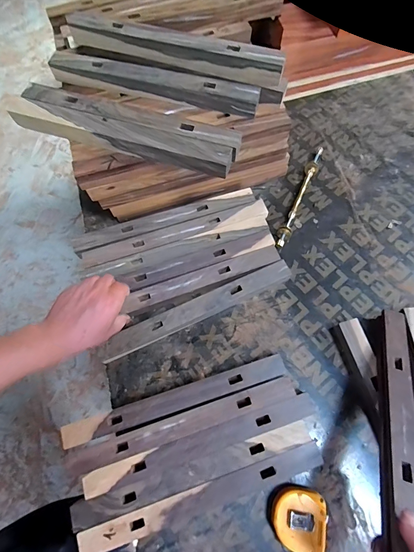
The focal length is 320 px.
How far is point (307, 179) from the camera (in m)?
0.587
